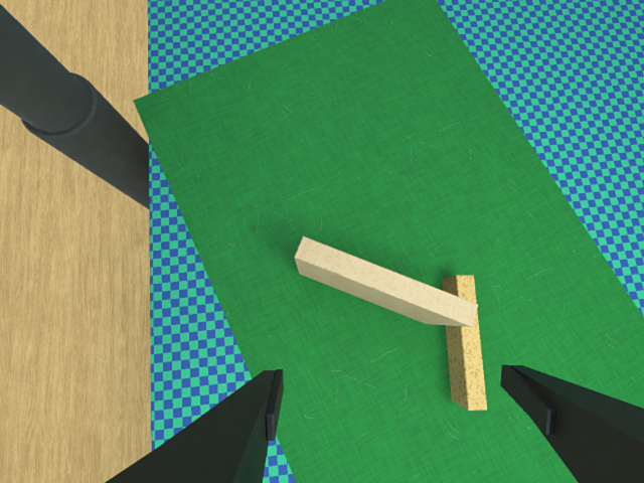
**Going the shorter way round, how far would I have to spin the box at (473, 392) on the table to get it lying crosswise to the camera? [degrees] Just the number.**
89

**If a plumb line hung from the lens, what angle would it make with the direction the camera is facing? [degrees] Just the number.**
12

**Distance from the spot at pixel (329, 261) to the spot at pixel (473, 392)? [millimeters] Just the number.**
198

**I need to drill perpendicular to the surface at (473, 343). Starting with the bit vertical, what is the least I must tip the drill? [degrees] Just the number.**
0

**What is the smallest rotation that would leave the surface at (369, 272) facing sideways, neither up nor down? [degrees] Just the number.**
90

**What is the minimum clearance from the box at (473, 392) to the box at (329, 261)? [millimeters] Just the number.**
15

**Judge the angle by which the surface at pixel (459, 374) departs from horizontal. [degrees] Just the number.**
90

